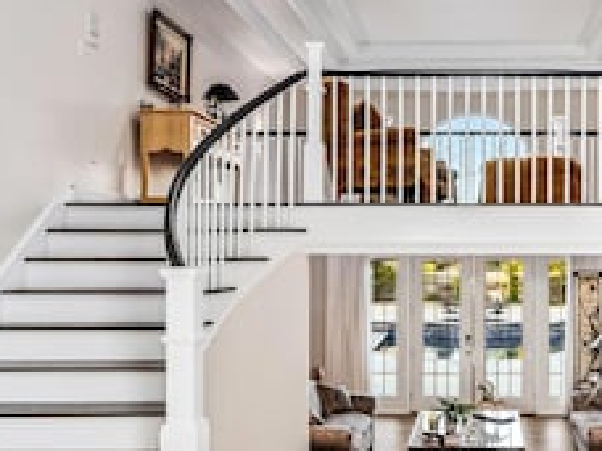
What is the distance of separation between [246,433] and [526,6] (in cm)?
551

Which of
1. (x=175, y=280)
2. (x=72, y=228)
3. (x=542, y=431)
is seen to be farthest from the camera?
(x=542, y=431)

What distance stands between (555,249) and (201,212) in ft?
6.79

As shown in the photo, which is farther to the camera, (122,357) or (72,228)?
(72,228)

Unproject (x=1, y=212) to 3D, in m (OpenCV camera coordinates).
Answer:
(-1.61, -0.09, 5.45)

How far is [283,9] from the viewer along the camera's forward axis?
28.4 feet

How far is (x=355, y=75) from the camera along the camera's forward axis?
5768mm

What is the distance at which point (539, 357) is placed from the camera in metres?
11.1

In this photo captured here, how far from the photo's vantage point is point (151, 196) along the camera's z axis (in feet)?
24.1

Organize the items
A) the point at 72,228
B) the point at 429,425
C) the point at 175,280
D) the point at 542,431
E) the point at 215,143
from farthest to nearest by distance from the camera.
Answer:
1. the point at 542,431
2. the point at 429,425
3. the point at 72,228
4. the point at 215,143
5. the point at 175,280

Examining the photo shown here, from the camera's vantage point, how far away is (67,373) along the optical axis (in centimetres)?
482

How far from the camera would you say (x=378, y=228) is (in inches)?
216

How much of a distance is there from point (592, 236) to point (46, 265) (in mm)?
3196

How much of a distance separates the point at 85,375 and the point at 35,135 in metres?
1.71

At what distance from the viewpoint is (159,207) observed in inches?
242

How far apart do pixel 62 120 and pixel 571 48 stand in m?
6.68

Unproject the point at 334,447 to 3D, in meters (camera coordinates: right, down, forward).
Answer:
(0.32, 1.87, 7.91)

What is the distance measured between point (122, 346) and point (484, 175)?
7.98ft

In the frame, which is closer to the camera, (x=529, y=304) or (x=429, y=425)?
(x=429, y=425)

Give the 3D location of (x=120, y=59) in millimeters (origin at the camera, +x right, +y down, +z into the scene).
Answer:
(-1295, -1246, 7061)

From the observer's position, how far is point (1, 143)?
17.7ft

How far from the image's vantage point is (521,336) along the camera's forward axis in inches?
443
